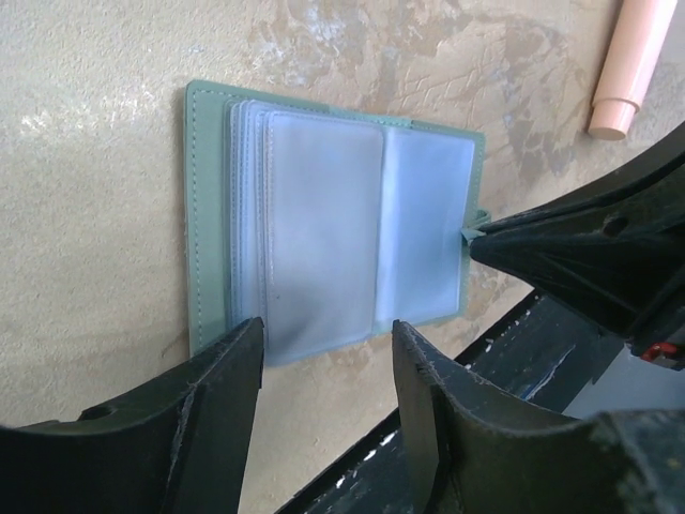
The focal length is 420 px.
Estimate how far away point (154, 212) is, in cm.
14.1
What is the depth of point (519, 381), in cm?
29.9
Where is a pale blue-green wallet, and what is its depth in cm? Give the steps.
Pixel: (329, 214)
Edges: (305, 357), (343, 109)
Apparent size = √((343 - 305)² + (357 - 109)²) = 251 px
Real size ≈ 10.6 cm
Depth = focal length × real size / apparent size = 420 × 10.6 / 251 = 17.7 cm
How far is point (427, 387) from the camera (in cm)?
8.8
